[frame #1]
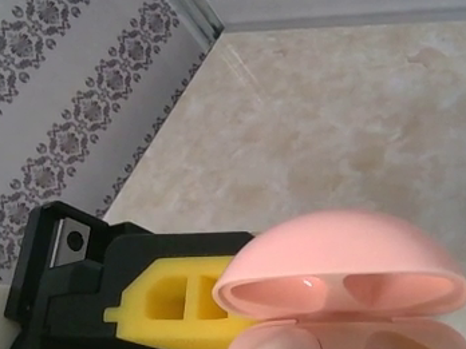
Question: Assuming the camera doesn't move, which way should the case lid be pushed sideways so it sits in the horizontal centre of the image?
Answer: left

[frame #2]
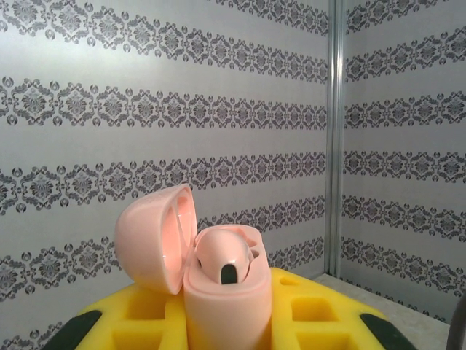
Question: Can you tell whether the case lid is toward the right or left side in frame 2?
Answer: left

